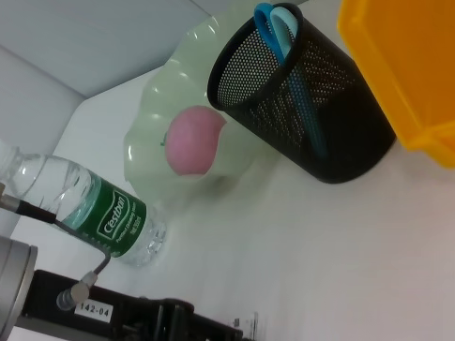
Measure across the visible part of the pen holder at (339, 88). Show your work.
True size ≈ 12.8 cm
Edge pixels: (234, 36), (370, 167)
Apparent size = √((370 - 234)² + (167 - 36)²) = 189 px
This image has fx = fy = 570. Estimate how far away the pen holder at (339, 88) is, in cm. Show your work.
Distance = focal length × true size / apparent size = 570 × 12.8 / 189 = 38.6 cm
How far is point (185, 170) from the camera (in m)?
0.496
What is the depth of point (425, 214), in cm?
32.6
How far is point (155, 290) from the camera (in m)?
0.501
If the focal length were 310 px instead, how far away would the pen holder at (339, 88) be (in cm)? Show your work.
Distance = focal length × true size / apparent size = 310 × 12.8 / 189 = 21.0 cm
